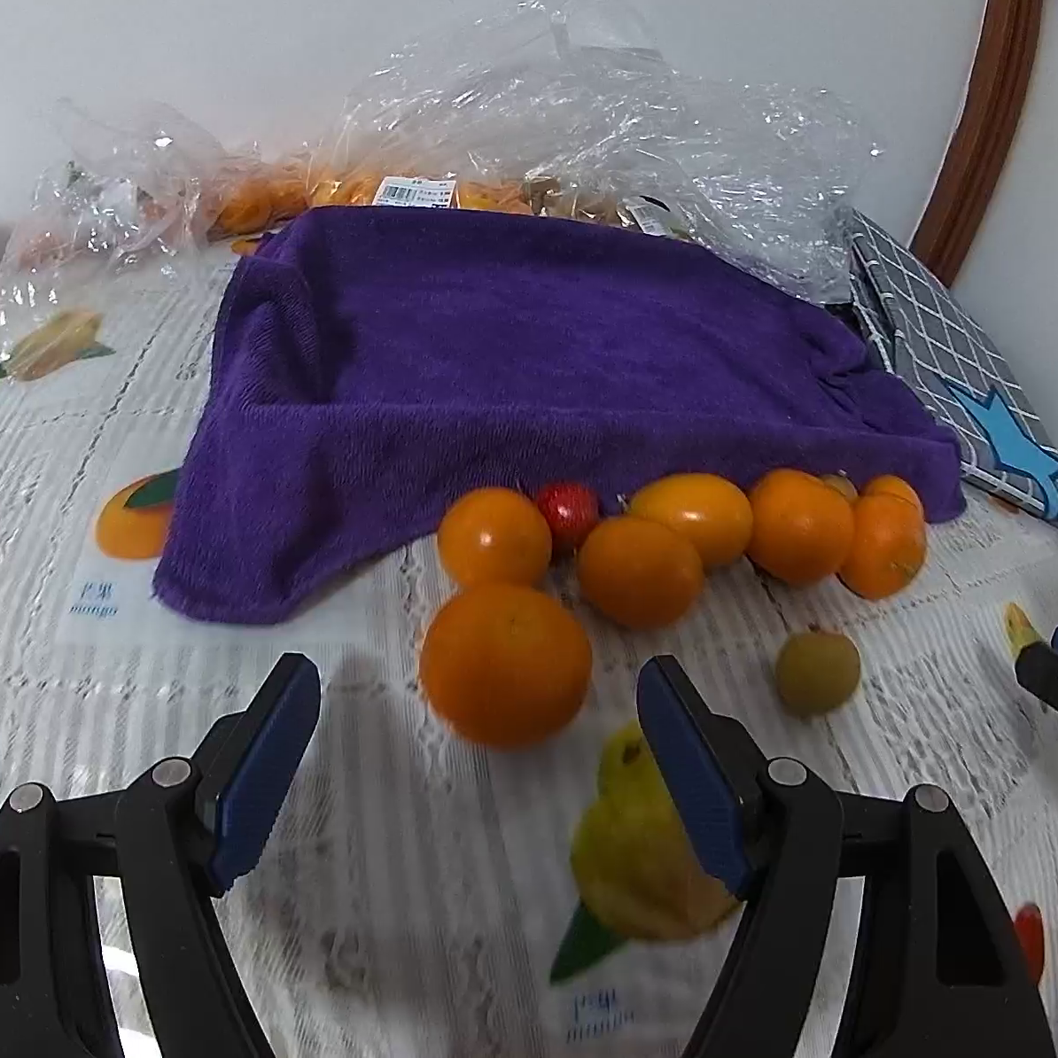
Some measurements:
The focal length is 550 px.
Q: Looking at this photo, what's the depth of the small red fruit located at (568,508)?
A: Its depth is about 16.1 cm.
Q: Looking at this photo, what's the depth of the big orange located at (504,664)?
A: Its depth is about 11.3 cm.
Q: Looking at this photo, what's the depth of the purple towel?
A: Its depth is about 22.6 cm.
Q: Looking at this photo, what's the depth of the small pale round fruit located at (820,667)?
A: Its depth is about 13.2 cm.
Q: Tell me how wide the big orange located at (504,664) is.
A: roughly 3.8 cm
